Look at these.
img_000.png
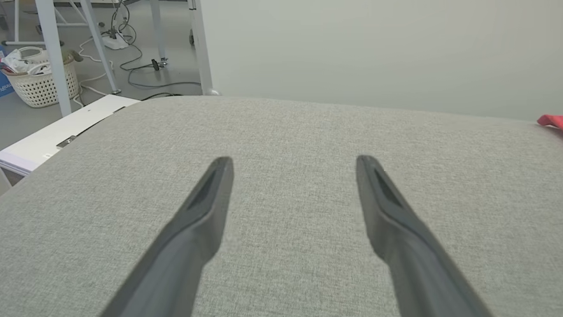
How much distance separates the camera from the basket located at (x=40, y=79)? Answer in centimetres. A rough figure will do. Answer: It's about 114 centimeters away.
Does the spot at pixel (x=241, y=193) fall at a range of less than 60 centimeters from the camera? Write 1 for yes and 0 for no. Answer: 1
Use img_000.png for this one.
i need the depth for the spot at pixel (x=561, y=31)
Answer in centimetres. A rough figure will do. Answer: Estimated at 49 centimeters.
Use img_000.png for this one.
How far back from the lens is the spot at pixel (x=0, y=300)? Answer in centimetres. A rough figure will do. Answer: Maybe 20 centimeters.
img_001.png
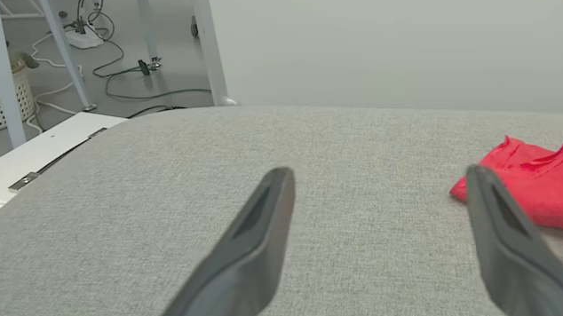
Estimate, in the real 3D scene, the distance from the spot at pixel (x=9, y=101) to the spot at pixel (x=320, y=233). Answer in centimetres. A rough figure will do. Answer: Looks like 102 centimeters.
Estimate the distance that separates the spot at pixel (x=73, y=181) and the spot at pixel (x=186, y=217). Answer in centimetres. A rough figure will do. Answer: That's roughly 14 centimeters.
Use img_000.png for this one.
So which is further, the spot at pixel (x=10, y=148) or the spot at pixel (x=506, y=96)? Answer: Looks like the spot at pixel (x=10, y=148).
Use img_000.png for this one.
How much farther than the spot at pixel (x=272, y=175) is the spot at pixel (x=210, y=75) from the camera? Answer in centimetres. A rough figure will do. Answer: Something like 42 centimeters.
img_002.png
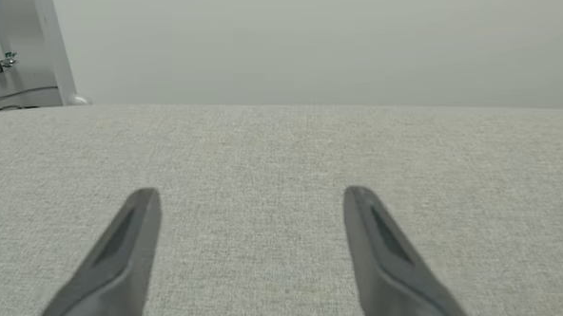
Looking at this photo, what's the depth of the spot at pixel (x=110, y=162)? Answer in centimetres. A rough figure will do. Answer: The camera is 32 centimeters from the spot at pixel (x=110, y=162).
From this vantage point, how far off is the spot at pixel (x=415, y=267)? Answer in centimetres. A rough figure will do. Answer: It's about 8 centimeters away.
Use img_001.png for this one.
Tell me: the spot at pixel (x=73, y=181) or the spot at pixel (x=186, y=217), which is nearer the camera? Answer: The spot at pixel (x=186, y=217), by the look of it.
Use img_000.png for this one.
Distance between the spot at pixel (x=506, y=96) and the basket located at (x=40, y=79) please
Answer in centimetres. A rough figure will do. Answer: It comes to 146 centimeters.
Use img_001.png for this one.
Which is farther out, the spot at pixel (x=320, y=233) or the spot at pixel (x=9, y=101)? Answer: Farther: the spot at pixel (x=9, y=101)
